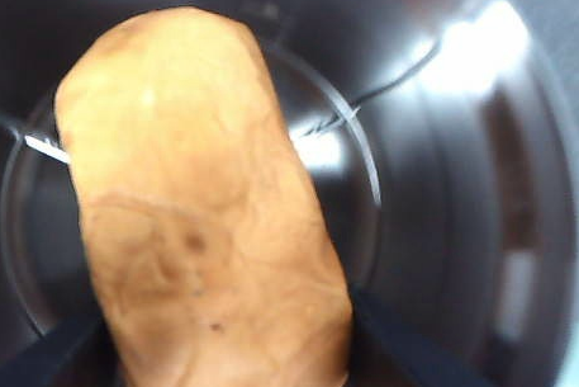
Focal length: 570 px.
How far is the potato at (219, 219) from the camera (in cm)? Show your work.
True size ≈ 4.5 cm
Edge pixels: (89, 263), (313, 188)
Apparent size = sqrt((313 - 89)^2 + (263 - 188)^2) = 236 px
Depth = focal length * true size / apparent size = 570 * 4.5 / 236 = 10.9 cm
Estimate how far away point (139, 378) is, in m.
0.107
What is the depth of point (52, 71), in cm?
15.4
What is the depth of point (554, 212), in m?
0.131
